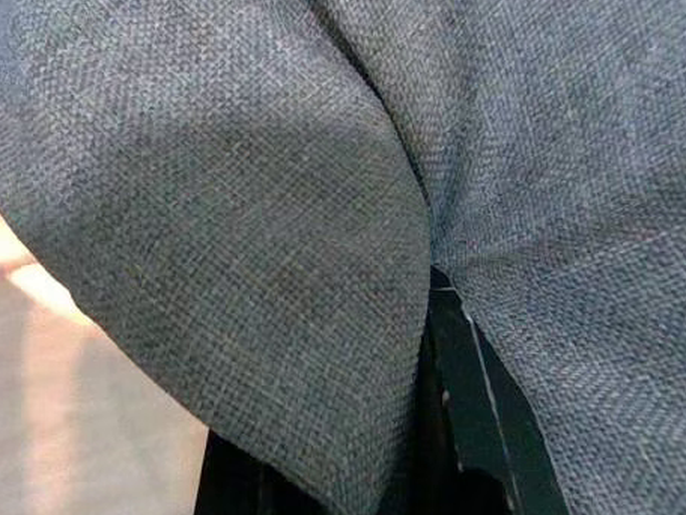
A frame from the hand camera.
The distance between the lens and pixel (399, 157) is 3.1 inches.
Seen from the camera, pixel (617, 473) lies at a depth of 3.0 inches.
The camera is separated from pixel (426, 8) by 3.2 inches.
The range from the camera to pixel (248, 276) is 2.5 inches.
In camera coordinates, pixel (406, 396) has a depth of 2.9 inches.
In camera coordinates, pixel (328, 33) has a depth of 3.2 inches.
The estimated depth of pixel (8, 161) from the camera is 2.6 inches.
